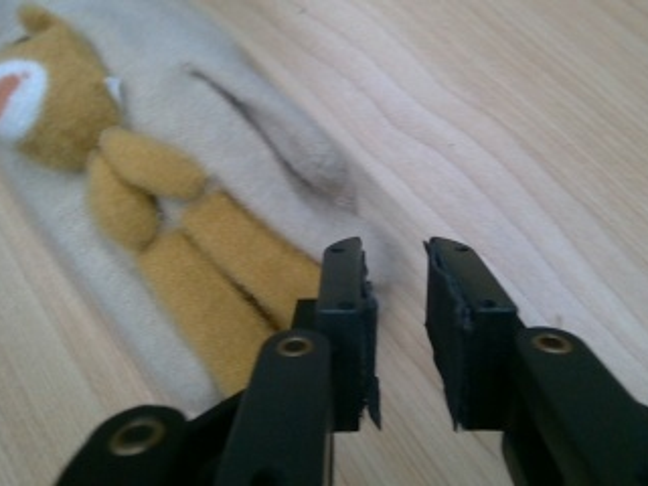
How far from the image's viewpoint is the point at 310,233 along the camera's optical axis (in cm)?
13.8

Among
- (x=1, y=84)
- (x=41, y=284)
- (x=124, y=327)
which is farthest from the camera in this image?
(x=41, y=284)

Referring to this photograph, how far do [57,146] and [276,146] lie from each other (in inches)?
2.45

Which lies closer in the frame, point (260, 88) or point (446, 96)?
point (260, 88)

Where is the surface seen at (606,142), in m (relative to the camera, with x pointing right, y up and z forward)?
(0.111, 0.039, 0.163)

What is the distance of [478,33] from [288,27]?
8.2 cm

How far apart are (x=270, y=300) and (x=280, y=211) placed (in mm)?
27

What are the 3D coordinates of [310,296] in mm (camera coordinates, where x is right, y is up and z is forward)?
(-4, -16, 134)

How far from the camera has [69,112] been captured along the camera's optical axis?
128 millimetres

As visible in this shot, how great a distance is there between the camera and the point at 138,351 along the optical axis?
0.473ft

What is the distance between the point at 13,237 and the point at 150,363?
0.262 ft

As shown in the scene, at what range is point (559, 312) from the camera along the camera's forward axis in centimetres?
14.7

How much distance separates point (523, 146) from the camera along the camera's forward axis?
0.544 ft

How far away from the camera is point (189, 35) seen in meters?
0.154

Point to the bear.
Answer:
(82, 130)

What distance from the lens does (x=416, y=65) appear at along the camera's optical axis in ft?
0.593

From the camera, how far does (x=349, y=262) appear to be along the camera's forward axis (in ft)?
0.300

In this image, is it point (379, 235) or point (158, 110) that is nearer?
point (158, 110)
